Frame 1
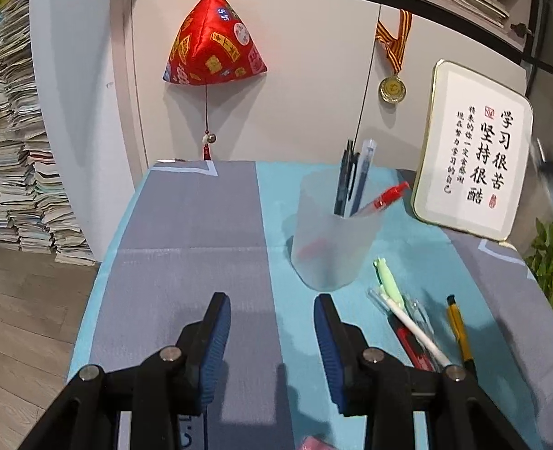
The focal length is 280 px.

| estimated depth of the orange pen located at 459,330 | 22.3 centimeters |
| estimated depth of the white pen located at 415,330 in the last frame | 21.5 centimeters |
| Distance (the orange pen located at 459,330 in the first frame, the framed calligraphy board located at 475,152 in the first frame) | 25.0 centimeters |
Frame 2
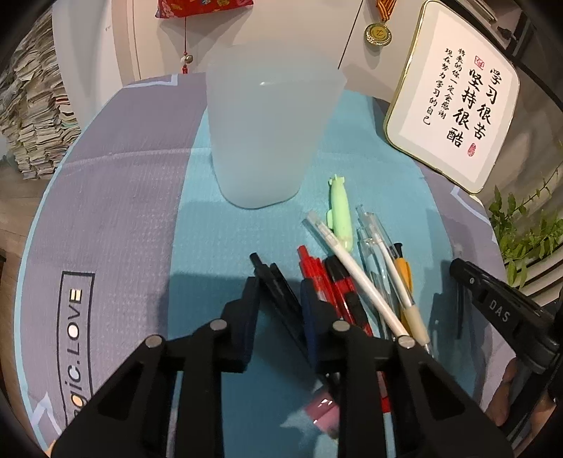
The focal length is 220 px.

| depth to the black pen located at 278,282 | 12.6 centimeters |
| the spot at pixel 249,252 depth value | 13.7 centimeters |
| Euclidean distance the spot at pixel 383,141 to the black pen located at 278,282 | 21.5 centimeters |
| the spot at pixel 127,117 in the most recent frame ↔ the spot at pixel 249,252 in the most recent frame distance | 22.5 centimeters |
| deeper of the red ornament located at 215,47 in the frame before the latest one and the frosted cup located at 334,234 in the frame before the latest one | the red ornament |
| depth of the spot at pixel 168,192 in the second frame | 14.6 centimeters |
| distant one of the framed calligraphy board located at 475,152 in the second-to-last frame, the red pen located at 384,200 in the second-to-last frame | the framed calligraphy board |
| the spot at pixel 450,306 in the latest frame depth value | 14.2 centimeters |
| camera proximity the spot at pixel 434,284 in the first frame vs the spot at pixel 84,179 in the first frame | the spot at pixel 434,284 in the first frame |
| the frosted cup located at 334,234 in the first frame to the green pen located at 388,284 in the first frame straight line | 9.8 centimeters |
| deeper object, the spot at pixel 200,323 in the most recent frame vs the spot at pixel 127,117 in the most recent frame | the spot at pixel 127,117 in the most recent frame |
